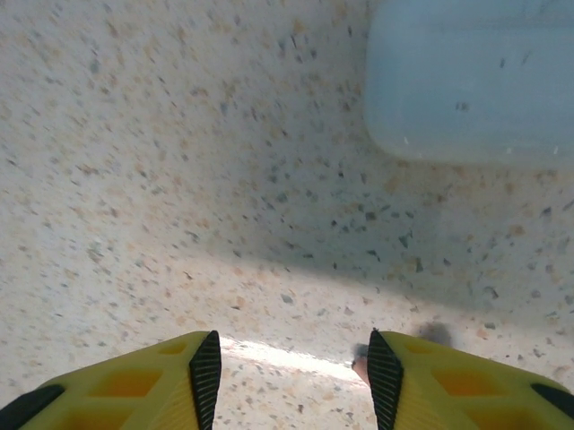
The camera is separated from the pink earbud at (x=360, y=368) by twelve centimetres.
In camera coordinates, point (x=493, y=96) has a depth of eight centimetres.
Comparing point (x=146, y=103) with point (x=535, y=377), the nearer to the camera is point (x=535, y=377).
